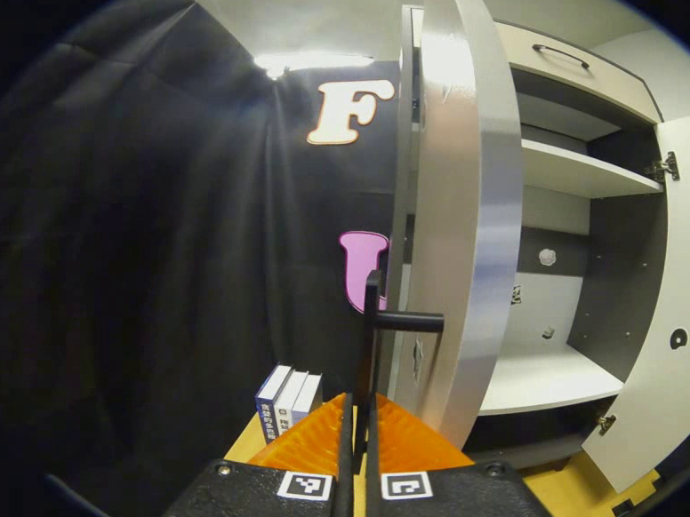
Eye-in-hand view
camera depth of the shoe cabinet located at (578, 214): 0.528 m
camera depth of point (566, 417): 0.430 m
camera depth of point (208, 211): 0.742 m
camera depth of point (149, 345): 0.549 m
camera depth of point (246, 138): 0.847 m
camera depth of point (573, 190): 0.477 m
